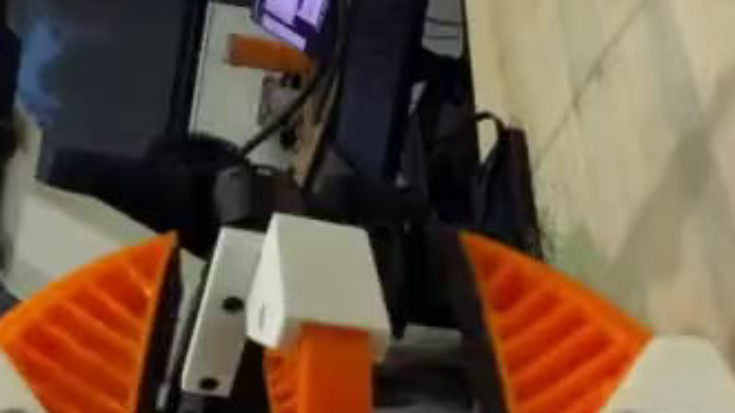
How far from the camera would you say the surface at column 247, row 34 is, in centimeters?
223.6
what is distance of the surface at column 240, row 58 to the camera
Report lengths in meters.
2.026
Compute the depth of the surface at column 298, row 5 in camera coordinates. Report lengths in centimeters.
174.3
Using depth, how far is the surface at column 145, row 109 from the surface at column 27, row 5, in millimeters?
444
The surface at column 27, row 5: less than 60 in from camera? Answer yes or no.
no
